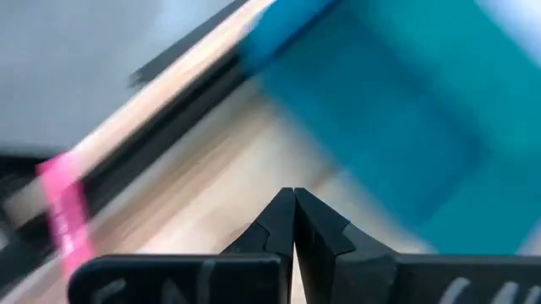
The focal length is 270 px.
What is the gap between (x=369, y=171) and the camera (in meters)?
0.21

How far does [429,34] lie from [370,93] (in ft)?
0.20

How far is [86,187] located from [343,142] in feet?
0.59

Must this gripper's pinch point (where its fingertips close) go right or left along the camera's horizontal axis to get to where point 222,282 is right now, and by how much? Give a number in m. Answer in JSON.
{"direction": "left", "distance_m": 0.016}

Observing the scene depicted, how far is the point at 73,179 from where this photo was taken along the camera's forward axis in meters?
0.18

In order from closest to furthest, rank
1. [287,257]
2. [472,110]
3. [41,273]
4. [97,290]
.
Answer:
1. [97,290]
2. [287,257]
3. [41,273]
4. [472,110]

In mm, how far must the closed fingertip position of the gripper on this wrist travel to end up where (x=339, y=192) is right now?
104

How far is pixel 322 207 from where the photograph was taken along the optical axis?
0.09m

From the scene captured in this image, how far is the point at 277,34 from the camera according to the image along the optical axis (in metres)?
0.18

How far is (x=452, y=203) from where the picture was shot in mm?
210

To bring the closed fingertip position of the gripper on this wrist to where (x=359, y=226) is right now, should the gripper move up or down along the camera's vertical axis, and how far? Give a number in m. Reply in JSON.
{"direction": "down", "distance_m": 0.035}

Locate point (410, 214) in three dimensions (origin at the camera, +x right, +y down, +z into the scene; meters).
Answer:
(0.105, 0.046, 0.207)

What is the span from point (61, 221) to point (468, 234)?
0.956 feet

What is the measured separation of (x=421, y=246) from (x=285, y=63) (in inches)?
6.81

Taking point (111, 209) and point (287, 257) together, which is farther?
point (111, 209)

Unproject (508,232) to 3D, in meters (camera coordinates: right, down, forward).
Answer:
(0.184, 0.061, 0.211)

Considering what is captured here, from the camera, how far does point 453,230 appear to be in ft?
0.68

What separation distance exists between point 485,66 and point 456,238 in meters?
0.13

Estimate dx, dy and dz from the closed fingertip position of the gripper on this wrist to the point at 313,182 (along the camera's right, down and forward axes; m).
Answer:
(0.020, 0.002, 0.094)

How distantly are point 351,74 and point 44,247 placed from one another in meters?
0.24

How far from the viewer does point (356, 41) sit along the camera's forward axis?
0.21m

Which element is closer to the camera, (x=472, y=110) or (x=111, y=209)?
(x=111, y=209)

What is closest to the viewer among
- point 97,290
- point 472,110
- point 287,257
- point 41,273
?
point 97,290

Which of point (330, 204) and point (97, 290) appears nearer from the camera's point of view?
point (97, 290)

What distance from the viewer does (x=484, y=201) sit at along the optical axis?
212 millimetres

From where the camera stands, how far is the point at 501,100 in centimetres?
19.9

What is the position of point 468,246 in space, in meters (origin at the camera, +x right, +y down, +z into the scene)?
(0.150, 0.070, 0.206)
